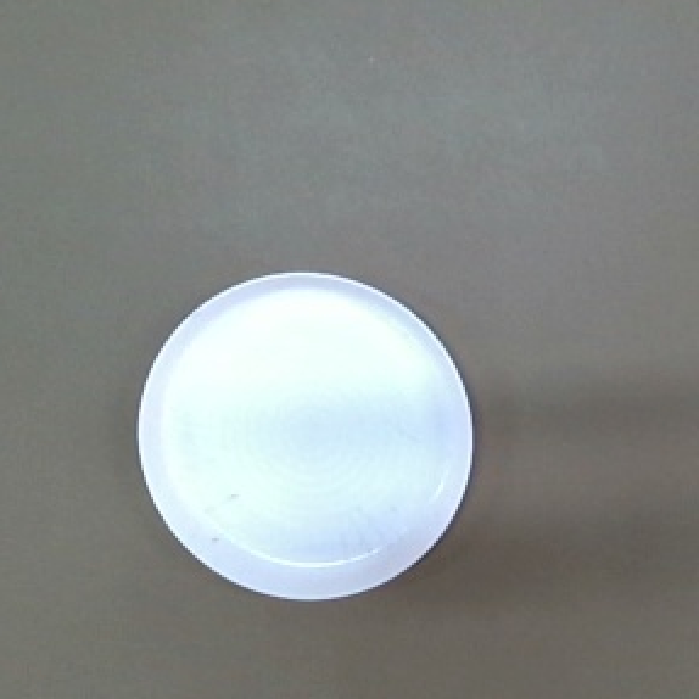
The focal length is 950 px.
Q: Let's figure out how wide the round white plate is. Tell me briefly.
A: Probably around 0.184m.
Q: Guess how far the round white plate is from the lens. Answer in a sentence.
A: It's 0.532m away.
